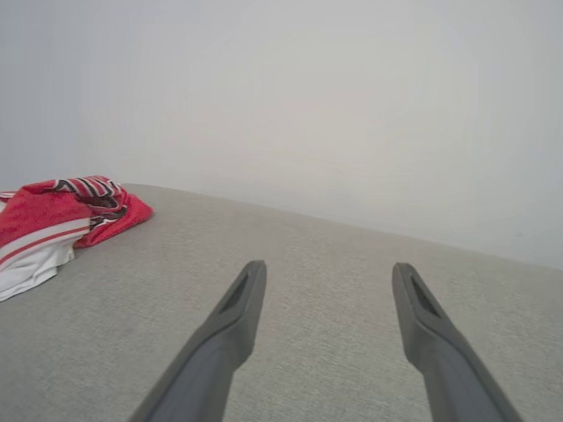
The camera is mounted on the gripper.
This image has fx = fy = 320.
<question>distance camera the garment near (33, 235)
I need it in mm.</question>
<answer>350 mm.</answer>
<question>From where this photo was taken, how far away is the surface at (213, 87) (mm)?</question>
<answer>673 mm.</answer>
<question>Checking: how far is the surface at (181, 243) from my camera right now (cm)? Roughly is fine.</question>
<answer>41 cm.</answer>
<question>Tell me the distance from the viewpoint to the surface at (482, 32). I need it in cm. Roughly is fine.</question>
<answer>43 cm.</answer>
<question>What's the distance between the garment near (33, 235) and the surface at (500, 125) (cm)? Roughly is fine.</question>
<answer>63 cm.</answer>
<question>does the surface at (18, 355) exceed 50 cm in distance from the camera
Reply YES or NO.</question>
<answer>NO.</answer>
